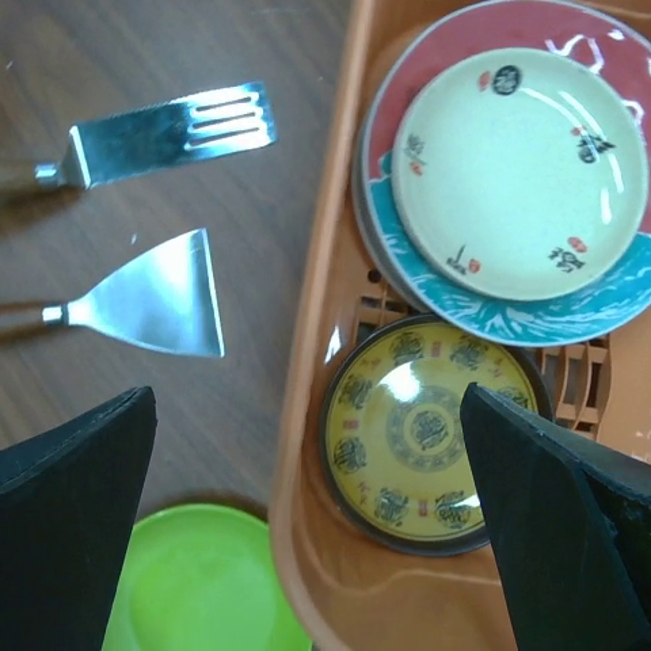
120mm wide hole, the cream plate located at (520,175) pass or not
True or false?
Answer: false
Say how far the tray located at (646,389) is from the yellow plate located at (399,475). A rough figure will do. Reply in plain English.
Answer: Best guess: 182mm.
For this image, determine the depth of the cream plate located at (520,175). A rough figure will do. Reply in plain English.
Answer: About 326mm from the camera.
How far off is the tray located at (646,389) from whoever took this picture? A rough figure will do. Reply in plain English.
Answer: Roughly 362mm.
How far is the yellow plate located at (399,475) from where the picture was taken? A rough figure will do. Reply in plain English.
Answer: Maybe 340mm.
